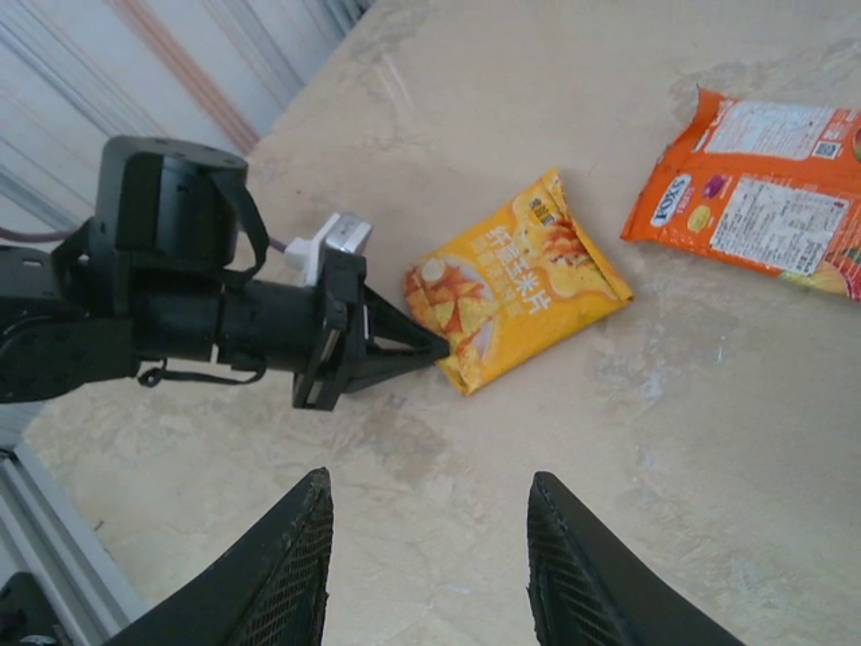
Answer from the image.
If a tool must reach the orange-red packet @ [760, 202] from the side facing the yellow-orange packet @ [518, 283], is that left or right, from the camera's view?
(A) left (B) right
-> (A) left
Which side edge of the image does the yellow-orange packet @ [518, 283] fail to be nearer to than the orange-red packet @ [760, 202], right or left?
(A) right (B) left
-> (A) right
